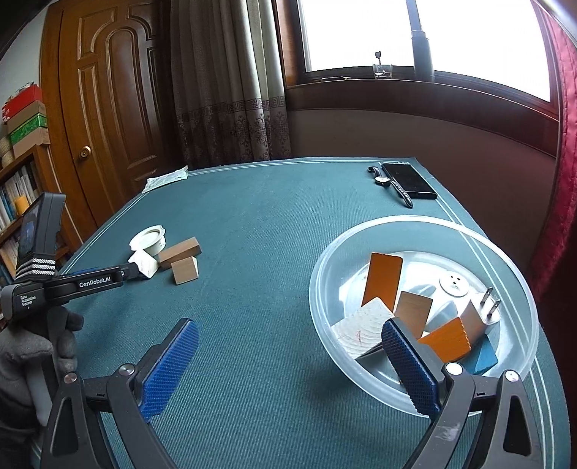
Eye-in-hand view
The distance from the camera to the point at (x=212, y=309) is 218 mm.
The estimated depth of the point at (x=429, y=95) from the camera is 512 mm.
The distance from the camera to the point at (x=372, y=67) is 620 mm.
The camera's distance to the point at (x=158, y=189) comes out to 580 mm.
